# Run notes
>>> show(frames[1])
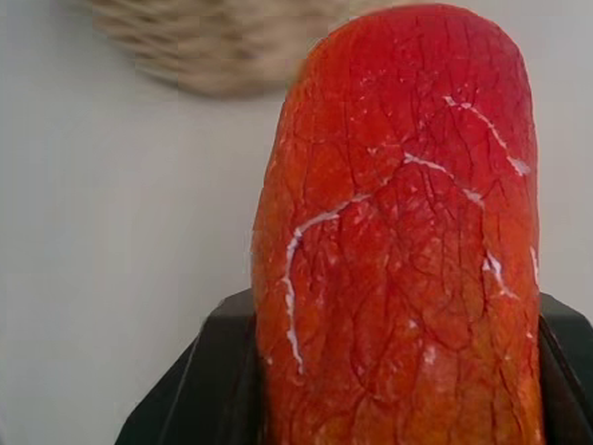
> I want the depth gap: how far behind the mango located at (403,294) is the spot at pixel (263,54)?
It's 139 mm farther away.
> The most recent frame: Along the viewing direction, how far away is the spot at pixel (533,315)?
It's roughly 63 mm from the lens.
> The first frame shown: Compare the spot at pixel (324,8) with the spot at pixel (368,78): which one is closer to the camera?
The spot at pixel (368,78) is nearer.
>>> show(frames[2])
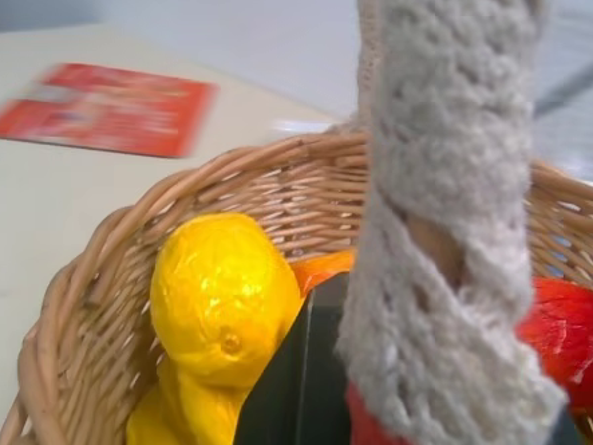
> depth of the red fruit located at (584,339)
Looks like 163 mm.
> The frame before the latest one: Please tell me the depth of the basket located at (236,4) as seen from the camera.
It's 186 mm away.
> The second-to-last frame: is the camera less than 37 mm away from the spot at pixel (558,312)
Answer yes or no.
No
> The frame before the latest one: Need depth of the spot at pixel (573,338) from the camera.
63 mm or so.
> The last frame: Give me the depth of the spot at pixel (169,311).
Roughly 157 mm from the viewpoint.
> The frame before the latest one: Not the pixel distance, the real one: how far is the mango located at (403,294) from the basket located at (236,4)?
153 mm or so.
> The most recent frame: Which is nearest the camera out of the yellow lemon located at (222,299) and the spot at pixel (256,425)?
The spot at pixel (256,425) is closer.
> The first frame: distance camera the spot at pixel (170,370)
That's 64 mm.
